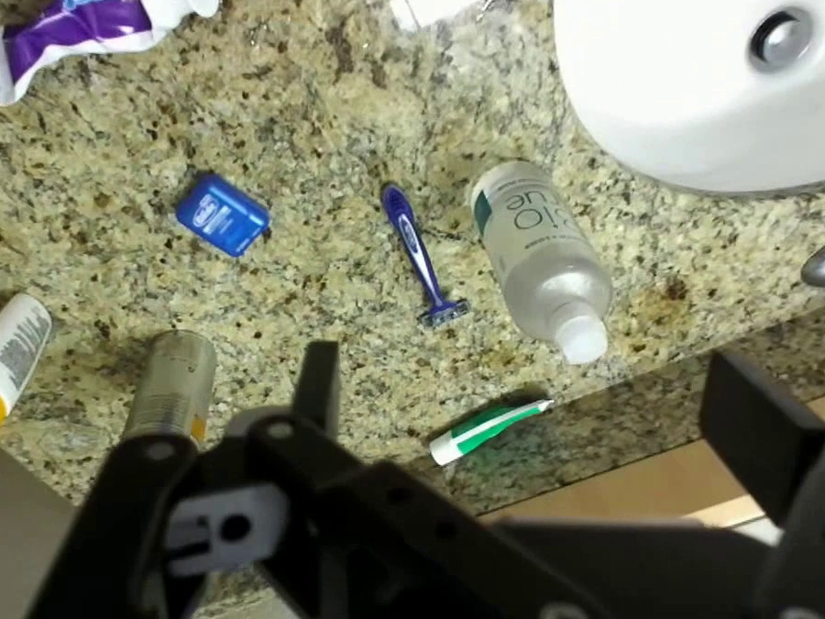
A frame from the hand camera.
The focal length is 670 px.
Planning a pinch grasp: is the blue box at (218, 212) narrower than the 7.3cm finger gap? Yep
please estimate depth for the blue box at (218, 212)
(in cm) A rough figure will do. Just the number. 43
